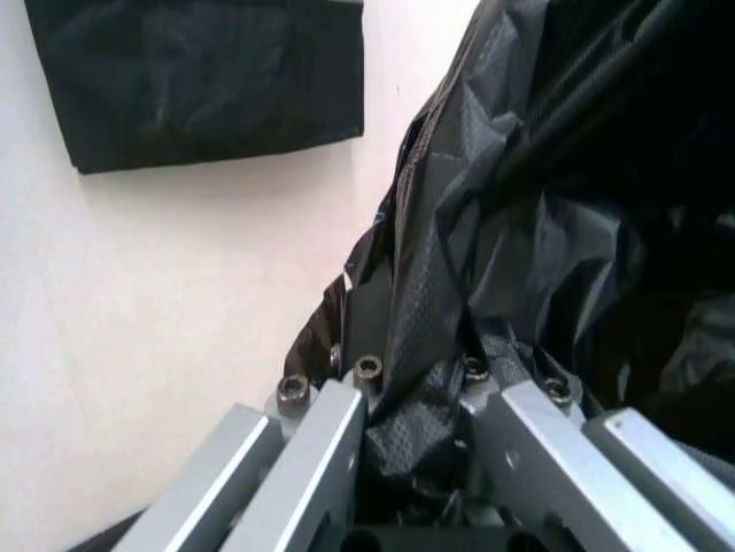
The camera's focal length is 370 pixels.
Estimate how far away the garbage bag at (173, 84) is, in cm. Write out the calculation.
Physical size ≈ 29.8 cm
Edge pixels: (49, 86), (361, 83)
Apparent size = √((361 − 49)² + (86 − 83)²) = 312 px
Distance = focal length × physical size ÷ apparent size = 370 × 29.8 ÷ 312 = 35.3 cm
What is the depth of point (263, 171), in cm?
45.0
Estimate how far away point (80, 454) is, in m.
0.436
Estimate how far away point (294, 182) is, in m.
0.474
